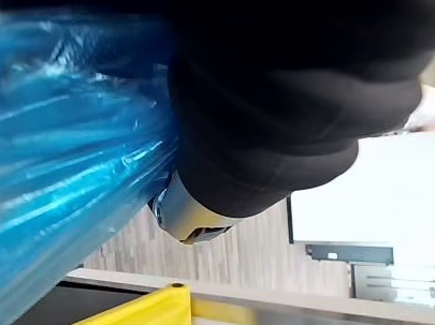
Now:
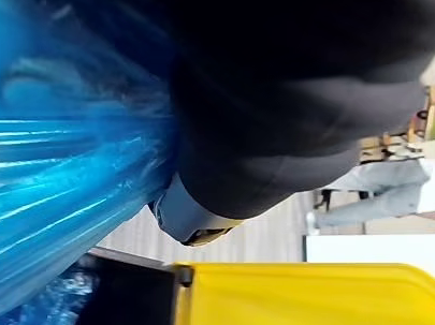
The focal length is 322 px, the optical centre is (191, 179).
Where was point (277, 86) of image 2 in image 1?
on the gripper
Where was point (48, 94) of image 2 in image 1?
moved
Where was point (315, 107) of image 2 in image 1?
on the gripper
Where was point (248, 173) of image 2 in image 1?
on the gripper
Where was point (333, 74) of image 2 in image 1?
on the gripper
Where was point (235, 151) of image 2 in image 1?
on the gripper
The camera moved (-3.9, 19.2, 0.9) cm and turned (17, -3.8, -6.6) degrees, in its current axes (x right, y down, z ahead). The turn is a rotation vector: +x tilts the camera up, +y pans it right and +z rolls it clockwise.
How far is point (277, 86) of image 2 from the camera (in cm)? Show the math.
Match in image 1: it moves with the camera, so can't triangulate
Depth ≈ 7.0 cm
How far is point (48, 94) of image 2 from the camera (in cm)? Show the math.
Match in image 1: it moved, so can't triangulate
Depth ≈ 10.0 cm
